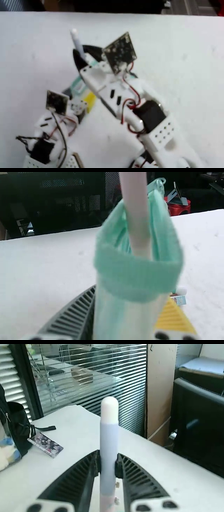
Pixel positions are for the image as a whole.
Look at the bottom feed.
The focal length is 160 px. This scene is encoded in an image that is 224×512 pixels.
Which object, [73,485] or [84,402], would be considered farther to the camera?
[84,402]

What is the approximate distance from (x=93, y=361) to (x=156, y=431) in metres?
0.798

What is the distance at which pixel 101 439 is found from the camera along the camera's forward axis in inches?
5.07

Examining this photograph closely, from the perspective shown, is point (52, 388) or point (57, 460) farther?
point (52, 388)

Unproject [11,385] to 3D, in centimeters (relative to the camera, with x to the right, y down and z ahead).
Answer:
(-35.5, -14.9, 59.1)

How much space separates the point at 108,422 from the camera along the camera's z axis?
0.400 feet

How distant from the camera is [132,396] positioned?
1.148 metres

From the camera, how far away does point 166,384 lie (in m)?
1.234

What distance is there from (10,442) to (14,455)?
4.0 cm

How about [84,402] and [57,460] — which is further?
[84,402]

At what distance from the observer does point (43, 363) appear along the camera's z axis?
645mm

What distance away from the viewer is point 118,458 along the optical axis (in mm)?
132

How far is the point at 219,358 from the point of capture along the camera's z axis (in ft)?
5.206

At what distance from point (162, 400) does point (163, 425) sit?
25.3 centimetres

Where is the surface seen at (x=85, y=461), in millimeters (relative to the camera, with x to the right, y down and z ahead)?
(-20, 24, 119)

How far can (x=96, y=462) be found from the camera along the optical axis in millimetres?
123

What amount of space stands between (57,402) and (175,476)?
0.577m
